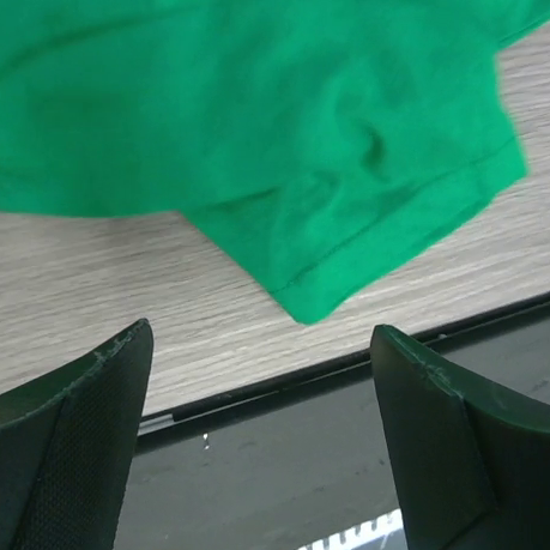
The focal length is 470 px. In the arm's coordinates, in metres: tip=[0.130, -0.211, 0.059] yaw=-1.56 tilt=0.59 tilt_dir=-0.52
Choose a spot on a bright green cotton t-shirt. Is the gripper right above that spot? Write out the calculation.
Bright green cotton t-shirt: at (326, 128)
Where the gripper would land: (225, 279)
Offset right in the picture ≈ 0.038 m
Offset up in the picture ≈ 0.060 m
Picture right, in the arm's axes = (cos(yaw), sin(yaw)) = (cos(-1.56), sin(-1.56)) = (0.011, -1.000)
Picture up, in the arm's axes = (-sin(yaw), cos(yaw)) = (1.000, 0.011)
Move = offset right × picture right + offset up × picture up = 0.038 × (0.011, -1.000) + 0.060 × (1.000, 0.011) = (0.060, -0.037) m
New position = tip + move = (0.130, -0.211) + (0.060, -0.037) = (0.190, -0.248) m
Length of the move = √(0.060² + (-0.037)²) = 0.070 m
Lined up (within 0.02 m)? 0.070 ≥ 0.02, so no
